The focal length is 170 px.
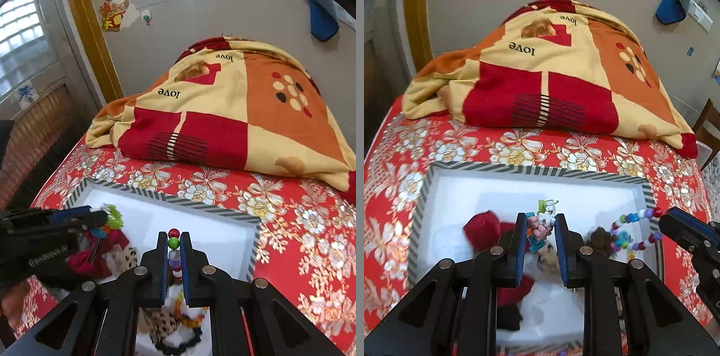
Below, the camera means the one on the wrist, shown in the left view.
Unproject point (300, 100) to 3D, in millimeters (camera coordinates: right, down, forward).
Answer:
(304, -201, 307)

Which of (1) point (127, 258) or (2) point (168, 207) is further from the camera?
(2) point (168, 207)

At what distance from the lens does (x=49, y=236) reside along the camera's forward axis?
87mm

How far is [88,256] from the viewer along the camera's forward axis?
20.4 cm

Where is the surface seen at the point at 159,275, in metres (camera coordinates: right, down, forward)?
(-0.009, 0.050, 0.076)

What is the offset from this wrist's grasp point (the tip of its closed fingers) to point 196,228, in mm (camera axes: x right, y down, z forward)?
(34, 28, 120)

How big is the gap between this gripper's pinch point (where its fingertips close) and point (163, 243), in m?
0.021

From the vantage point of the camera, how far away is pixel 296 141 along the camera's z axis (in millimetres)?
266

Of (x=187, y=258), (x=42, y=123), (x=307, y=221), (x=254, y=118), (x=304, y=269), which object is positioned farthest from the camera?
(x=42, y=123)

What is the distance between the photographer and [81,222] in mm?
136

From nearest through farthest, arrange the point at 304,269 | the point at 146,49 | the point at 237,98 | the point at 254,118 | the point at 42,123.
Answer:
the point at 304,269
the point at 254,118
the point at 237,98
the point at 42,123
the point at 146,49

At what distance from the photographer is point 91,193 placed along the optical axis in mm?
323

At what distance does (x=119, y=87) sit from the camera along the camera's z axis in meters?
0.685

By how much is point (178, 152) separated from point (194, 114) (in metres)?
0.096

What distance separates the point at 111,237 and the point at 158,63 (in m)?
0.655

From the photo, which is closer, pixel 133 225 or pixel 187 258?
pixel 187 258

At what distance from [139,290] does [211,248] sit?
17.7cm

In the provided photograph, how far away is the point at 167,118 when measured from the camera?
36.7 cm

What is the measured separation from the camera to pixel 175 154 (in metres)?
0.317

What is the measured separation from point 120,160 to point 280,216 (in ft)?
1.157

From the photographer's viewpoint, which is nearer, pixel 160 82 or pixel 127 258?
pixel 127 258

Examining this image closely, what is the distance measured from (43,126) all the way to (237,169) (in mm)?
618

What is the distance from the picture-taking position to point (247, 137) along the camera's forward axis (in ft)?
0.943

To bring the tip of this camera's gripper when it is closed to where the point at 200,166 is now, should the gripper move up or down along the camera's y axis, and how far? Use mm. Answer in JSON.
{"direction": "up", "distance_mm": 72}

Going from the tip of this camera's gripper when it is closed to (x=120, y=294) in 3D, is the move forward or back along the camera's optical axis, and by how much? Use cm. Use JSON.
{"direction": "back", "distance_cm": 6.8}

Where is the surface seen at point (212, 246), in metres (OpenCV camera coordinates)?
(0.050, 0.097, 0.224)

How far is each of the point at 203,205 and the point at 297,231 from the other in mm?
166
